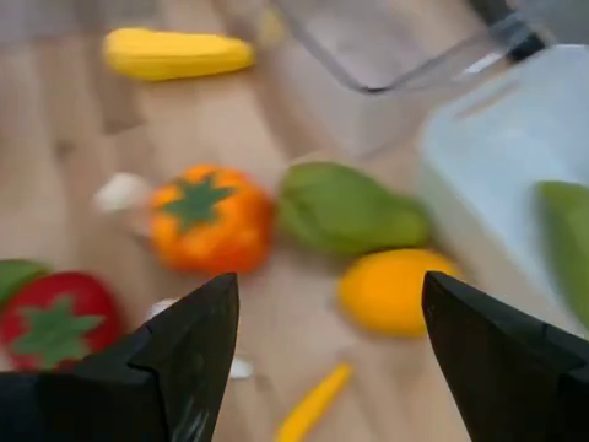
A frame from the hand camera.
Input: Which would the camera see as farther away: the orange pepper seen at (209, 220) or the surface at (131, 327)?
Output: the surface at (131, 327)
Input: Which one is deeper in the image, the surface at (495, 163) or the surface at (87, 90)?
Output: the surface at (87, 90)
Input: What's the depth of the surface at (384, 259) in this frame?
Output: 245 millimetres
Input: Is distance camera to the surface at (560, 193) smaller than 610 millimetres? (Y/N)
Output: Y
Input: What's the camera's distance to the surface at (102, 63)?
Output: 372 millimetres
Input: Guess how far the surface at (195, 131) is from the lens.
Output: 339 millimetres
